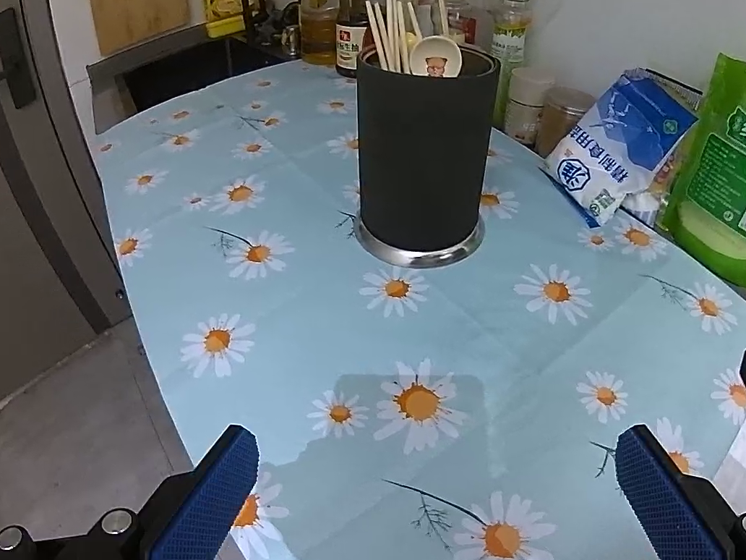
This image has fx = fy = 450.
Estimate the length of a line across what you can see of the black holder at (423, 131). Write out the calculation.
Actual size ≈ 10.0 cm
Opposite edges: (359, 156), (487, 157)
Apparent size = √((487 − 359)² + (157 − 156)²) = 128 px
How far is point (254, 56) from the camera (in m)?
0.849
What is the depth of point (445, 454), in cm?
26.9
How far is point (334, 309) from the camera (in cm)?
34.0
